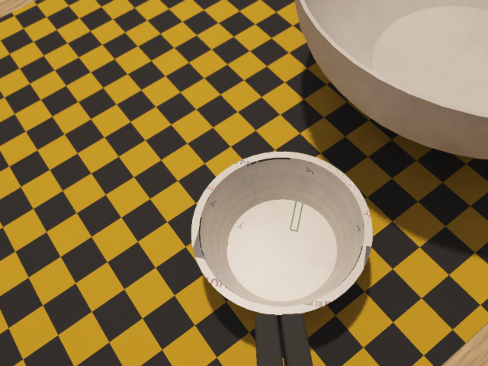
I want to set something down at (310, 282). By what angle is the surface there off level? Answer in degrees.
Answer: 0 deg
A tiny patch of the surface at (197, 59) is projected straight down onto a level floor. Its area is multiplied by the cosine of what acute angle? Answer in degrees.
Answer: 0 deg
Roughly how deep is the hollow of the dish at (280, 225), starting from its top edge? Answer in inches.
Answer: 0.8 inches
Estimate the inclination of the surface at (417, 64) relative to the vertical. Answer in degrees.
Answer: 90 deg
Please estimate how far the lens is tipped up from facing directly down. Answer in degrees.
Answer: 32 deg
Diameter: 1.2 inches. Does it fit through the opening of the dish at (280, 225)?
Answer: Yes
